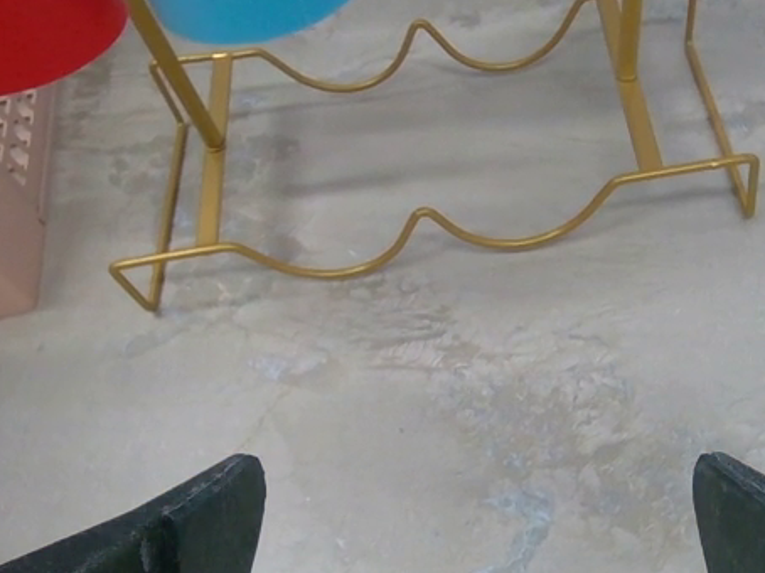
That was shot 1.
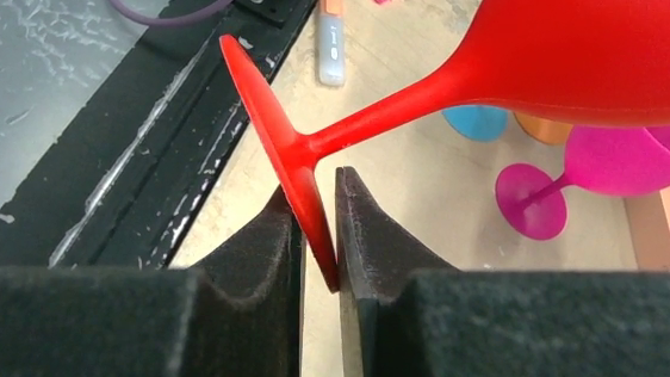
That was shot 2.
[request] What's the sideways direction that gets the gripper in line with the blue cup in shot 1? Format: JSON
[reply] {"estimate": "left"}
